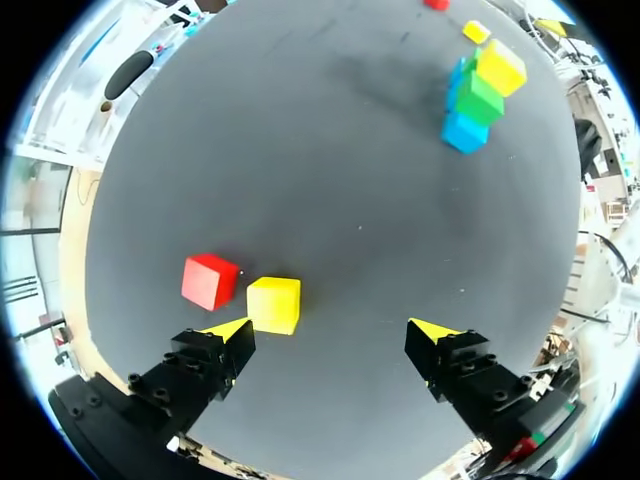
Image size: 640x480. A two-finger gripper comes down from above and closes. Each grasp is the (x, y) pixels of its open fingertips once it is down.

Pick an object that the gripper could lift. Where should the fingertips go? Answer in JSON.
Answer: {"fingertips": [[212, 323], [221, 225]]}

